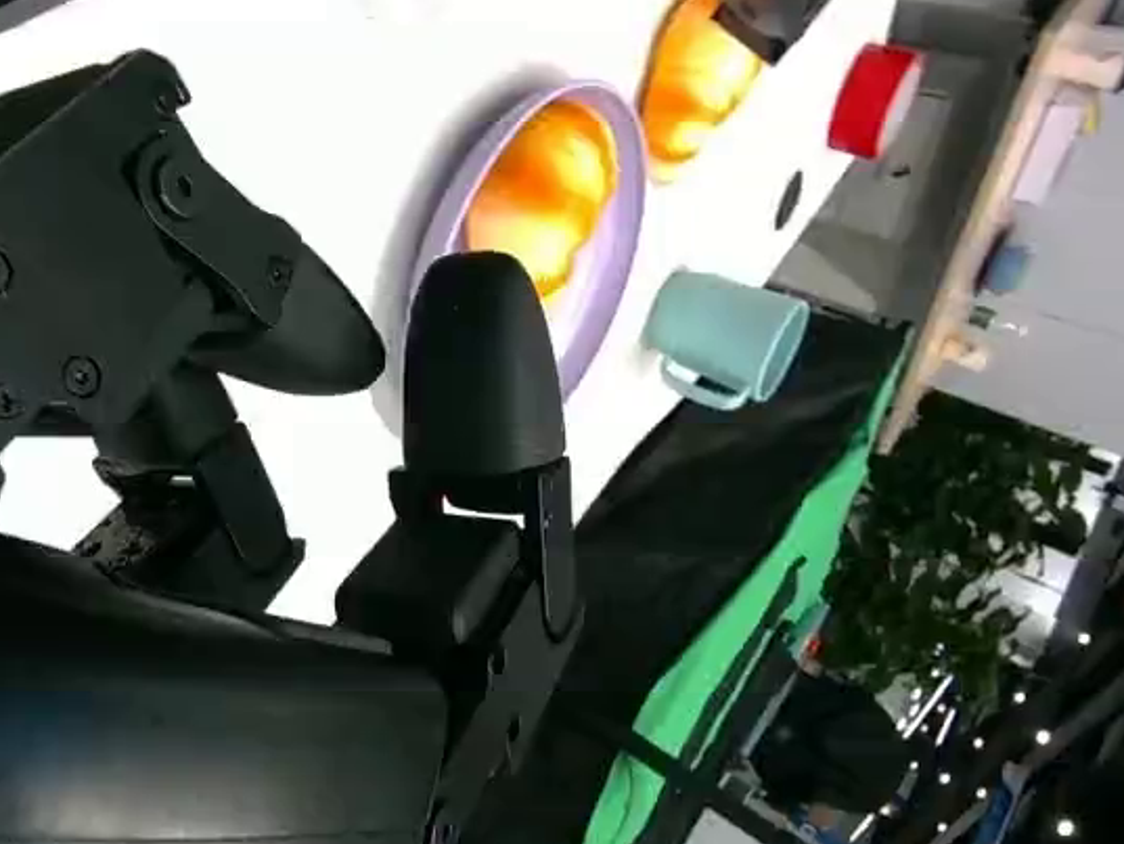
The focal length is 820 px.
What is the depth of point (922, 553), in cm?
373.2
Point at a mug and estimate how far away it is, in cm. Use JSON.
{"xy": [727, 331], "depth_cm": 58.1}
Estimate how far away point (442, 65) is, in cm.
31.6
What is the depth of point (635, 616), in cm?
94.9
